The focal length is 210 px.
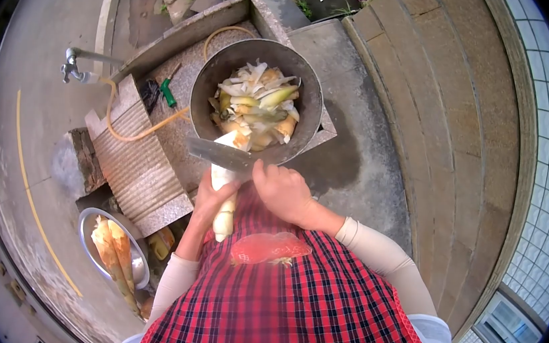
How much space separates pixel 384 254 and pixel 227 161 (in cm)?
31.2

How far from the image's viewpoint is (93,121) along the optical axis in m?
0.54

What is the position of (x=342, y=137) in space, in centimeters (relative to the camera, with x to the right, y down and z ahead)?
(44.1, -21.8, 127.4)

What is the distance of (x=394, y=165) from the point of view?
137.8 centimetres

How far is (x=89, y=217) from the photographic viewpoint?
53.3cm

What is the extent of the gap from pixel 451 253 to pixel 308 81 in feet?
4.92

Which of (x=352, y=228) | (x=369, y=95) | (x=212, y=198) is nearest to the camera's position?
(x=352, y=228)

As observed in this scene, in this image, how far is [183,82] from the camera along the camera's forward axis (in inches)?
27.64

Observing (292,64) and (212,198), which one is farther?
(292,64)

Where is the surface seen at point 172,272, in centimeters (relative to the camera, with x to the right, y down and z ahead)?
(-18.9, 18.7, 31.4)

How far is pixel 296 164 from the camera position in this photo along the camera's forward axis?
1336mm

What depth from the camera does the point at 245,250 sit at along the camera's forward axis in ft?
0.99

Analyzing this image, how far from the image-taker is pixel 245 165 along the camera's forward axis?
357 millimetres

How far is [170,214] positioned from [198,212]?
0.34 m

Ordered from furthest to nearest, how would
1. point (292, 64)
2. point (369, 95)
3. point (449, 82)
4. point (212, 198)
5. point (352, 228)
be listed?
point (369, 95), point (449, 82), point (292, 64), point (212, 198), point (352, 228)

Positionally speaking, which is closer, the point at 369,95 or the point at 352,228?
the point at 352,228

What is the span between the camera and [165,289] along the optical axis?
0.30 m

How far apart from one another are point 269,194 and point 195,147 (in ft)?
0.48

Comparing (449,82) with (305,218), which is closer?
(305,218)

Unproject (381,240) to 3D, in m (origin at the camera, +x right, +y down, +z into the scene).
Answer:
(0.184, 0.118, 0.305)

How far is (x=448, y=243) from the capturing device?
0.99 meters

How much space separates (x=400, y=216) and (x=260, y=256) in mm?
1589

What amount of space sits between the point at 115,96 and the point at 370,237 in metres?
0.86
